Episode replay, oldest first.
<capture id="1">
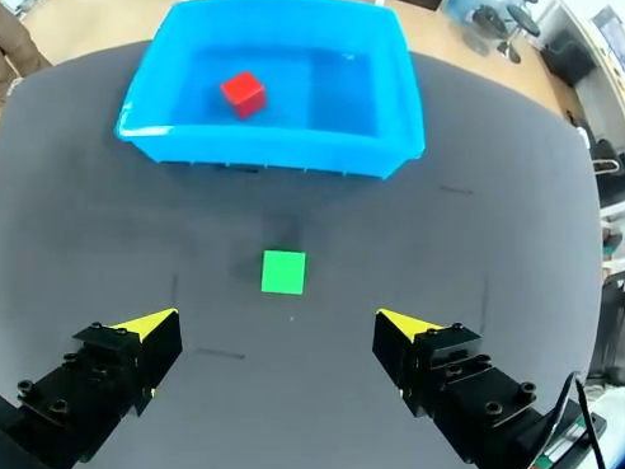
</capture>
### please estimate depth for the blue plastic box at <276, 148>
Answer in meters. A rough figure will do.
0.19

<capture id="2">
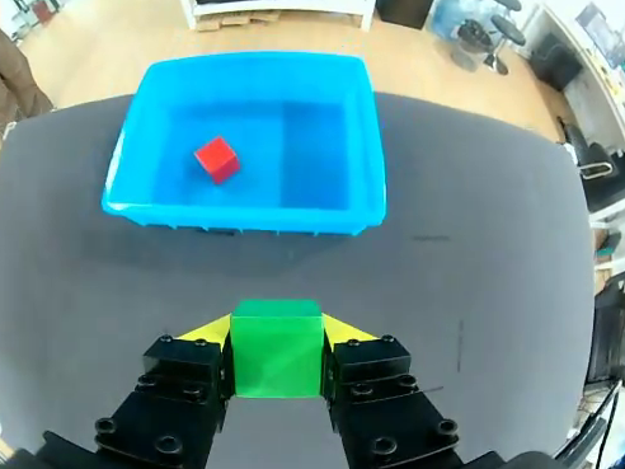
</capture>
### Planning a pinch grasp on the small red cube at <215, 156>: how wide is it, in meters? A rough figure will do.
0.03

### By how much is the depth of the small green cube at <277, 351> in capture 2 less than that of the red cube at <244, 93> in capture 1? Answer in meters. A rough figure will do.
0.12

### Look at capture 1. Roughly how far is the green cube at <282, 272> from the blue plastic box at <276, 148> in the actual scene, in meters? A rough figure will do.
0.09

